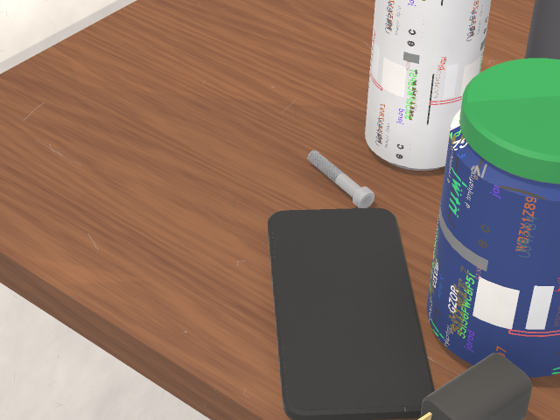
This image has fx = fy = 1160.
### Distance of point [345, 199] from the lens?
684 millimeters.

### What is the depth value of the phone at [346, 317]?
596 millimeters.

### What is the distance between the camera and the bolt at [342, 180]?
683 millimeters.

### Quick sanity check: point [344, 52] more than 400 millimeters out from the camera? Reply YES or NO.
YES.

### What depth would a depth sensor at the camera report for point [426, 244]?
654 millimeters.

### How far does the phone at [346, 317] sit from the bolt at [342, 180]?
113 millimeters.

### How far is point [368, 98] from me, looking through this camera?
702 millimeters.

